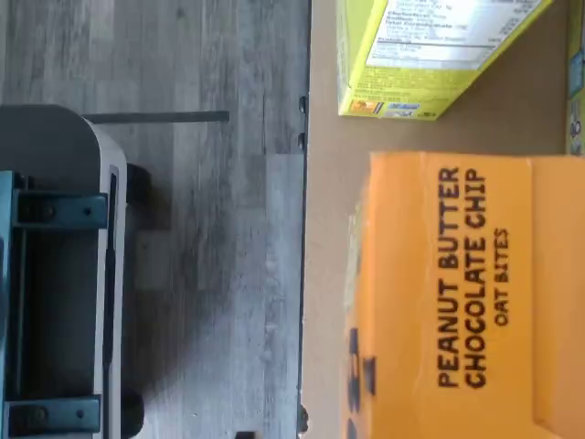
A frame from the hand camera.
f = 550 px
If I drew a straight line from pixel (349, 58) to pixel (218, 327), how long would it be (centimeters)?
Best guess: 81.3 centimeters.
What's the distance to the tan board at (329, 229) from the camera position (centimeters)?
Its depth is about 27.0 centimeters.
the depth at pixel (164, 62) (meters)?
Estimated at 1.026 meters.
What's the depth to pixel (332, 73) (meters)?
It's 0.276 meters away.
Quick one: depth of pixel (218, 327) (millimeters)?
The camera is 978 millimeters from pixel (218, 327).
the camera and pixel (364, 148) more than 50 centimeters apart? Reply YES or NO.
NO.
